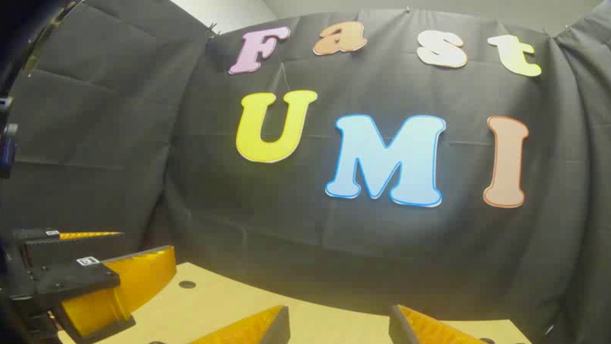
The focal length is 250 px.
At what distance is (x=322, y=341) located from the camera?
402 millimetres

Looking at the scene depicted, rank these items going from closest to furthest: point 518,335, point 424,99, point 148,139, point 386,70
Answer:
point 518,335
point 424,99
point 386,70
point 148,139

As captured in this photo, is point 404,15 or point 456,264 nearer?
point 456,264

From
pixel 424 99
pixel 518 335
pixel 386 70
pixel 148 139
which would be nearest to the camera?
pixel 518 335

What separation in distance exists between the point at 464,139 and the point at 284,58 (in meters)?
0.86

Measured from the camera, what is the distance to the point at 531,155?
535mm

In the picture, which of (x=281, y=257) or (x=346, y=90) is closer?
(x=281, y=257)

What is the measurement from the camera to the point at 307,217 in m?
0.76

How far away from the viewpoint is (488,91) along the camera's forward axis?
64.9 centimetres

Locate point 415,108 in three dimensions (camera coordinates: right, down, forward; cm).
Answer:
(35.6, -24.9, 74.0)

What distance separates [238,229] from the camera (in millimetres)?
842

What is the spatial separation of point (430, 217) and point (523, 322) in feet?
1.80

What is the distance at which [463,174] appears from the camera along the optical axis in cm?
61.7

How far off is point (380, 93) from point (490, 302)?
2.837 feet

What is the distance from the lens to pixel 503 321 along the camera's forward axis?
0.40 metres

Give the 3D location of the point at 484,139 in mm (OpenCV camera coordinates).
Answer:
(546, -132, 616)

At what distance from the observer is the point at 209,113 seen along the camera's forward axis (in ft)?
3.51

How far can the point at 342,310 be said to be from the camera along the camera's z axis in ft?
1.83

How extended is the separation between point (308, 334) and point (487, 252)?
552 mm

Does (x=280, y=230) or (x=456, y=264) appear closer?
(x=456, y=264)

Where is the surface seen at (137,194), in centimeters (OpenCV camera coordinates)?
(-72.8, 8.0, 87.3)

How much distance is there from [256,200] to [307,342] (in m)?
0.56

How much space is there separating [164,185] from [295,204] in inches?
26.95
